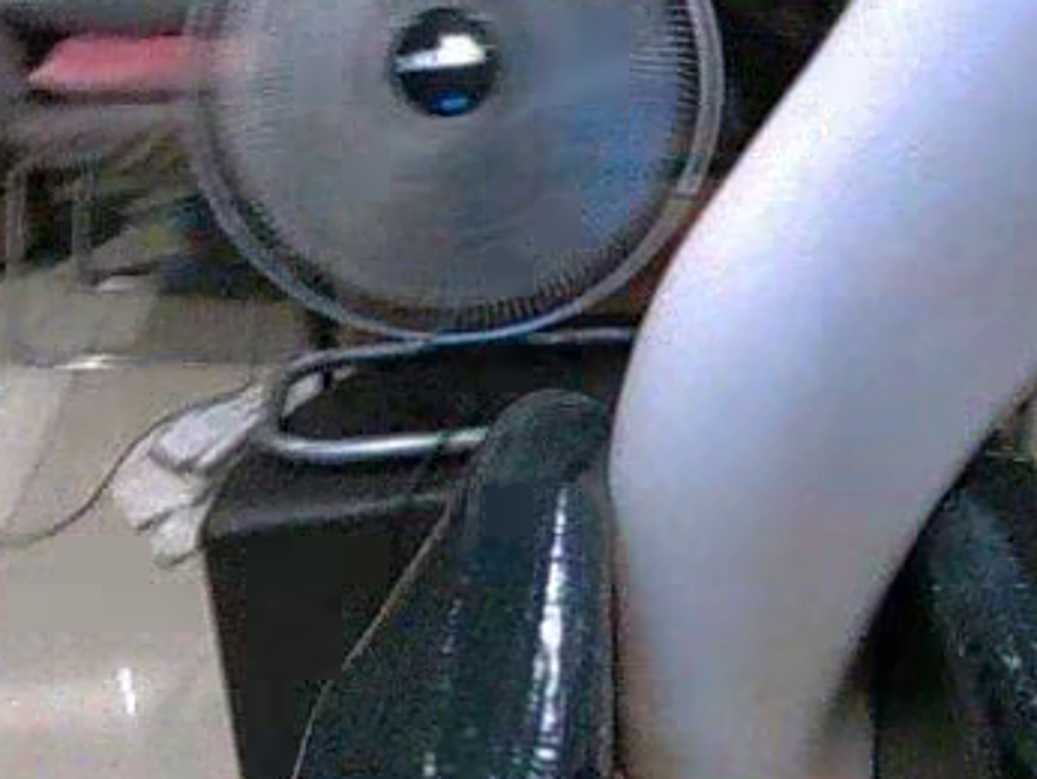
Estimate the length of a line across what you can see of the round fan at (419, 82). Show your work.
Physical size ≈ 42.3 cm
Endpoints: (205, 82), (720, 82)
Size in the image = 720 - 205 = 515 px
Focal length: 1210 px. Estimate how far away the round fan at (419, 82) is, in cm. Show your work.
Distance = focal length × physical size / size in the image = 1210 × 42.3 / 515 = 99.4 cm
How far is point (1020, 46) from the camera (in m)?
0.065
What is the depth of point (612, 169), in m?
1.005
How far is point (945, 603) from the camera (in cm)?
6.7
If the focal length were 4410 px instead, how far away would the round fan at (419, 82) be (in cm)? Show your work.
Distance = focal length × physical size / size in the image = 4410 × 42.3 / 515 = 362.2 cm
